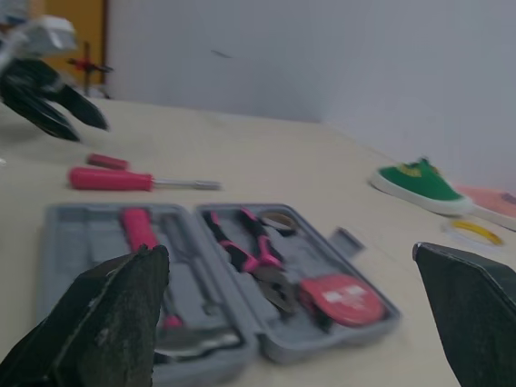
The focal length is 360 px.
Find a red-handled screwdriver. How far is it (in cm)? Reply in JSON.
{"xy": [84, 177], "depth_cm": 37.4}
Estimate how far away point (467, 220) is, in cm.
59.6
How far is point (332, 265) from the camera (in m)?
0.335
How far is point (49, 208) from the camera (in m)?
0.299
